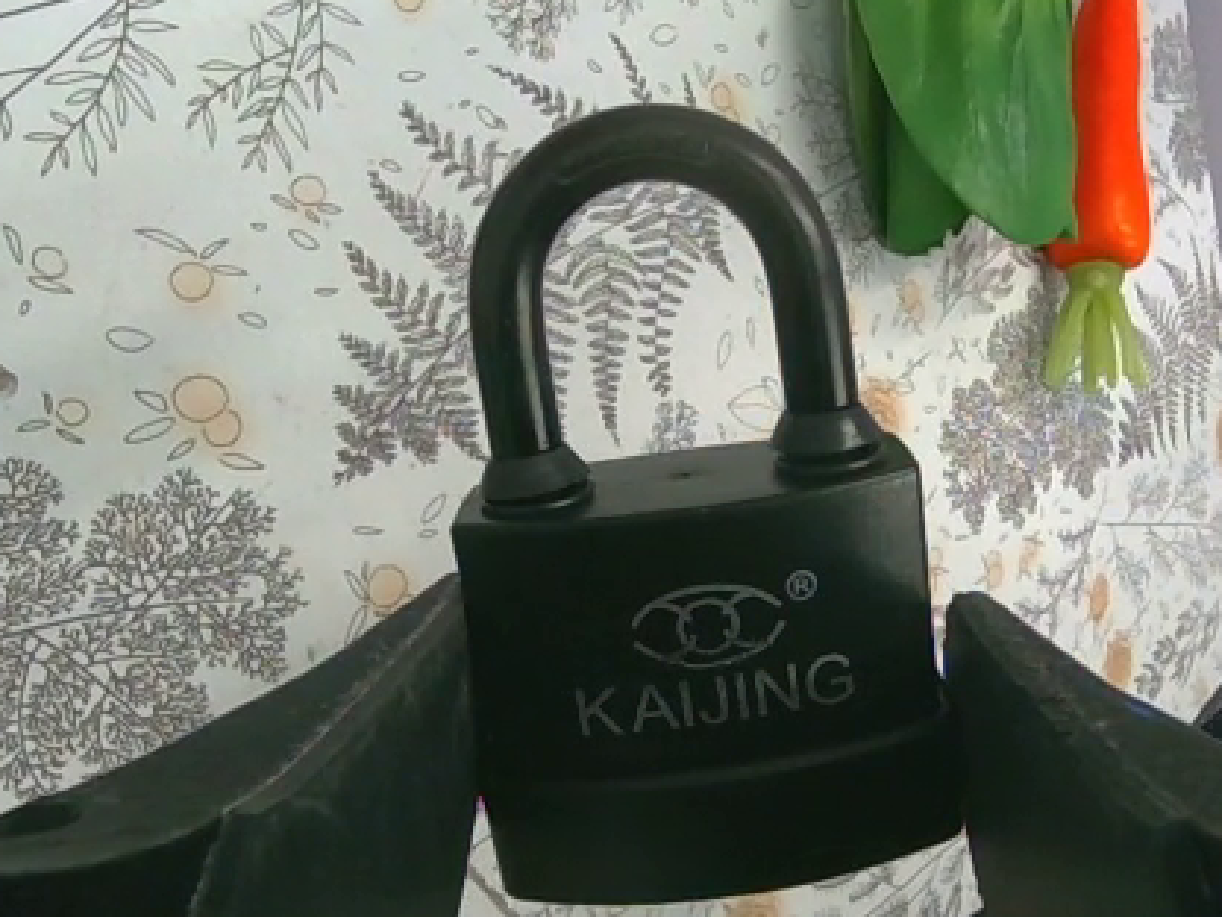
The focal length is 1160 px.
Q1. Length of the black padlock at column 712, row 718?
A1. 8.7 cm.

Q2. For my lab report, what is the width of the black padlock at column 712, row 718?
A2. 5.0 cm.

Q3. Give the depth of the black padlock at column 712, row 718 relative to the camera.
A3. 12.7 cm.

